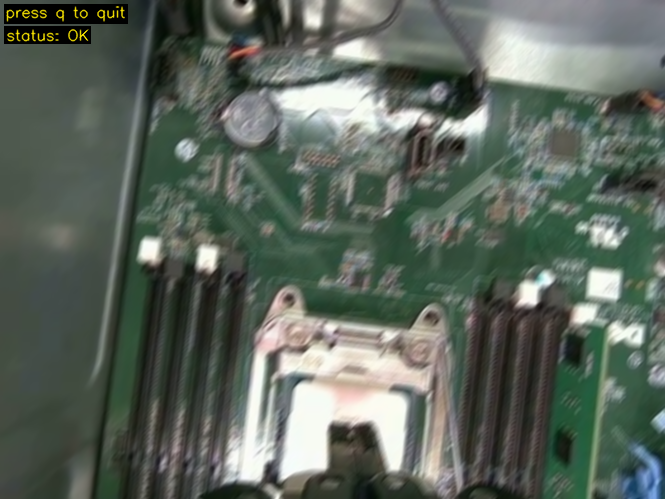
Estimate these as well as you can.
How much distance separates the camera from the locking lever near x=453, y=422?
around 0.182 meters
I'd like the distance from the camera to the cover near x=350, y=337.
around 0.188 meters
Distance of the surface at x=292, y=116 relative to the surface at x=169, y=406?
around 0.120 meters
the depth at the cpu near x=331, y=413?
around 0.184 meters
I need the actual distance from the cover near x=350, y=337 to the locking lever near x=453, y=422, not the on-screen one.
around 0.048 meters
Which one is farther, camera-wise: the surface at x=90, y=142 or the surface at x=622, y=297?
the surface at x=622, y=297
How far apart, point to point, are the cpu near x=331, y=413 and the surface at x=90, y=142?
around 0.124 meters
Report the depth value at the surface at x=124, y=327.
around 0.189 meters
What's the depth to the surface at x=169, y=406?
around 0.188 meters
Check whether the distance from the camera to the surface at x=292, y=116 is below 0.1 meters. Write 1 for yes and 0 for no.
0
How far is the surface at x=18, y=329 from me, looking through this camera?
around 0.129 meters
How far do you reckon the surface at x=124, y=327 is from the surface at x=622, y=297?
around 0.193 meters
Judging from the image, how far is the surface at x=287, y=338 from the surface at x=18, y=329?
around 0.088 meters
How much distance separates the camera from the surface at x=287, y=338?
around 0.187 meters
